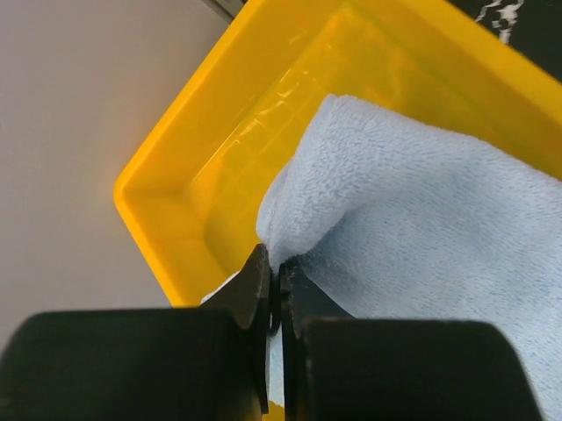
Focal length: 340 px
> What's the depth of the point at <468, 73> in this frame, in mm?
Roughly 178 mm from the viewpoint.
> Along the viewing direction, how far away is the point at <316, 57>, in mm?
It's roughly 263 mm from the lens.
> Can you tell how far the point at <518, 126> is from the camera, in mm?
The camera is 179 mm from the point at <518, 126>.
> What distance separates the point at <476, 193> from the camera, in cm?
I'd estimate 12.6 cm.
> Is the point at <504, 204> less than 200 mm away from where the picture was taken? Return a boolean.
true
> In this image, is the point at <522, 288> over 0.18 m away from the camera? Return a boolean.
false
